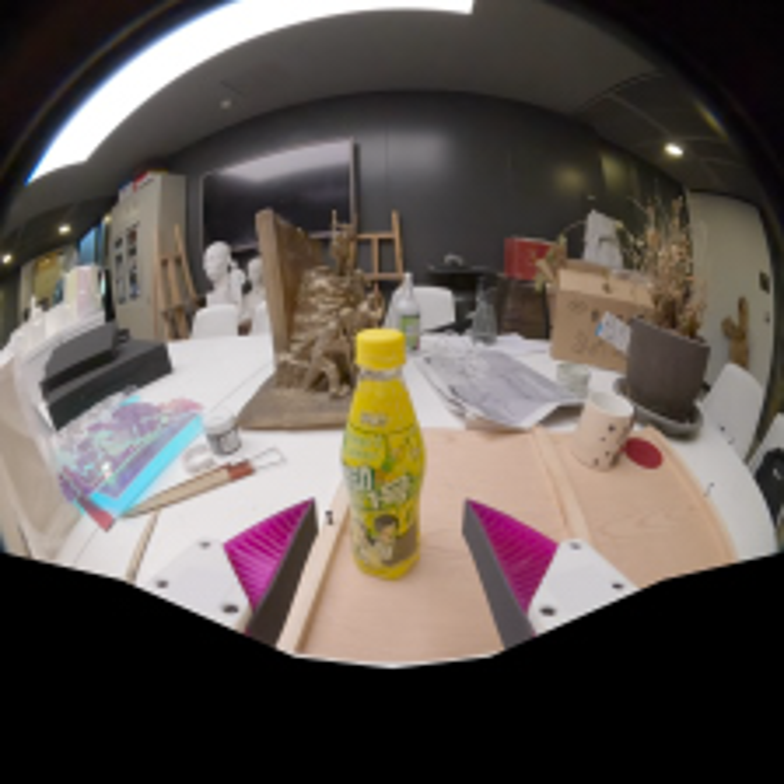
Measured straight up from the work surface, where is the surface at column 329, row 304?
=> 7.1 in
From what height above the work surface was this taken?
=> 10.9 in
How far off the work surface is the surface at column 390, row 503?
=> 4.6 in
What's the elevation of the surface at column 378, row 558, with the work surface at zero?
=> 1.7 in
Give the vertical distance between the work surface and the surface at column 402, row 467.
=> 5.8 in
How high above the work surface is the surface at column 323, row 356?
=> 4.2 in
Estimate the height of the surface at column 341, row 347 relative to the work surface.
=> 4.8 in
